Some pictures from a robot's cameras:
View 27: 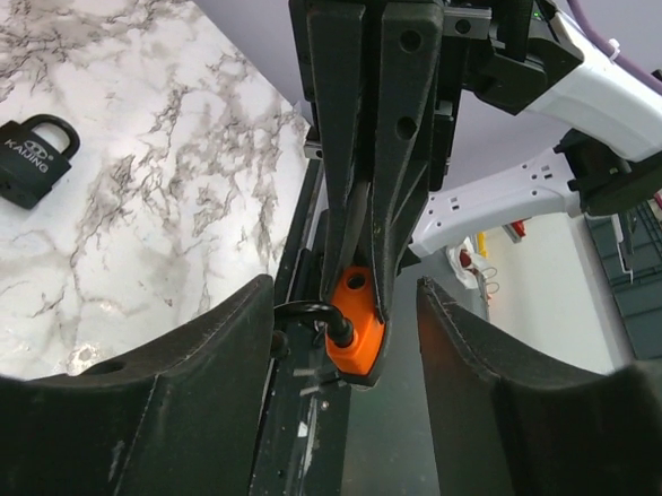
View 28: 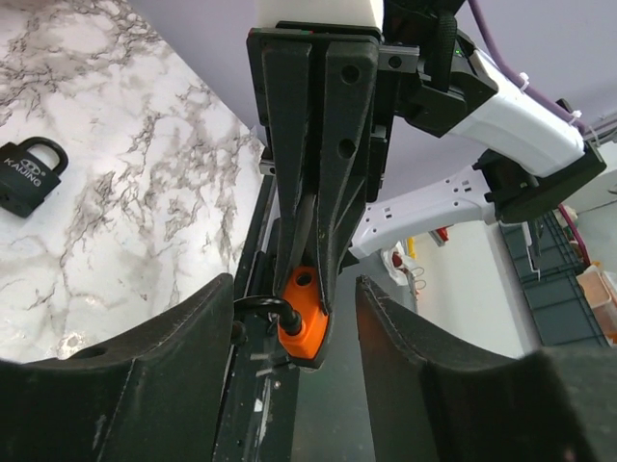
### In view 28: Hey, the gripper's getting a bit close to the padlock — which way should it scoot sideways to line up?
left

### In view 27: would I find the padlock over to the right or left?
left

